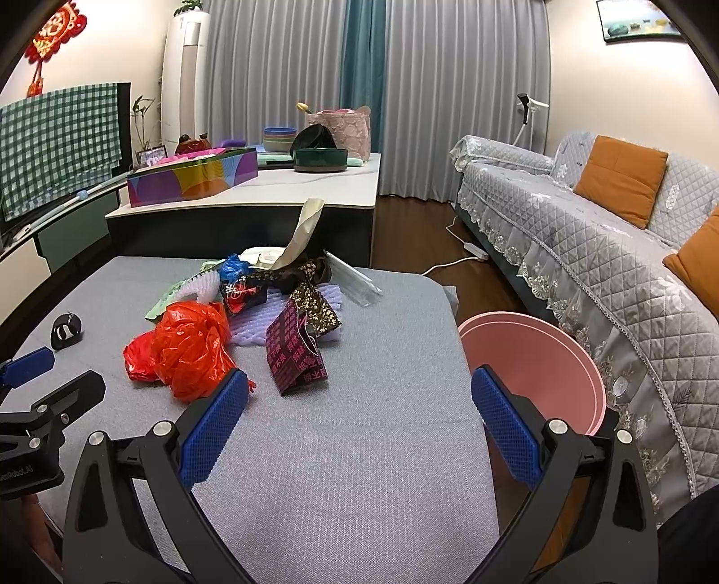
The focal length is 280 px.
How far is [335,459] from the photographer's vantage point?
17.8cm

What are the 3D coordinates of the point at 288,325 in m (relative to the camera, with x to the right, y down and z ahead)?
(-0.063, 0.027, 0.241)

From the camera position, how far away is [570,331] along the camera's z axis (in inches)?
21.00

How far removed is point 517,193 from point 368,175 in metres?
0.61

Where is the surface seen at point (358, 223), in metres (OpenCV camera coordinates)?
(-0.001, -0.102, 0.387)

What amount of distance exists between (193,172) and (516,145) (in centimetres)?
224.7

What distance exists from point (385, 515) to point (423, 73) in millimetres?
2381

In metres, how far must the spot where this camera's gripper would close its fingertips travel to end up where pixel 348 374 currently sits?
0.13

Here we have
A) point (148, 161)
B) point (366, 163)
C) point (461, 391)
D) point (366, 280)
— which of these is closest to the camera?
point (461, 391)

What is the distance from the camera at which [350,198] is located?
1.320ft

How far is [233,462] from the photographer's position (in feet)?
0.54

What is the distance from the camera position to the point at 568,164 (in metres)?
1.22

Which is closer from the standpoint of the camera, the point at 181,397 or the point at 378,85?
the point at 181,397

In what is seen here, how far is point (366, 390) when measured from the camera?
0.23 metres

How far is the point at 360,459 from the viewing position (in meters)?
0.18

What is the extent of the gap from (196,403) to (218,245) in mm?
404

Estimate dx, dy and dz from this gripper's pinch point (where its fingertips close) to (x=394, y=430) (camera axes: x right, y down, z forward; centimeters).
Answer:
(2.7, 7.2, 7.2)

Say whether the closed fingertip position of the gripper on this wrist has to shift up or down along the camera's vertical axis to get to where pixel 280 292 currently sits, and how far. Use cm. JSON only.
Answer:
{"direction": "up", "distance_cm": 4.0}

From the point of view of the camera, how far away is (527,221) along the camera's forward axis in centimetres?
77.8

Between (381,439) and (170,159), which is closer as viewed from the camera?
(381,439)

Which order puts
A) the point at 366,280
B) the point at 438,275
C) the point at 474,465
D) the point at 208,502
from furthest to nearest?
the point at 438,275 > the point at 366,280 > the point at 474,465 > the point at 208,502

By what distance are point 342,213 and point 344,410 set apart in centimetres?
26.7

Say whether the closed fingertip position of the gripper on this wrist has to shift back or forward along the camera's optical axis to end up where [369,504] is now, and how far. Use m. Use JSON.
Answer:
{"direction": "forward", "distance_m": 0.019}

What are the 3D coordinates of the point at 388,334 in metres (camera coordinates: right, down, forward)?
(0.033, 0.043, 0.300)

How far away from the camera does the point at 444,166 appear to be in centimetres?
197.3

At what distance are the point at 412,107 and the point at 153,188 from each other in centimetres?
199.1

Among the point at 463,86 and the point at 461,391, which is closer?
the point at 461,391
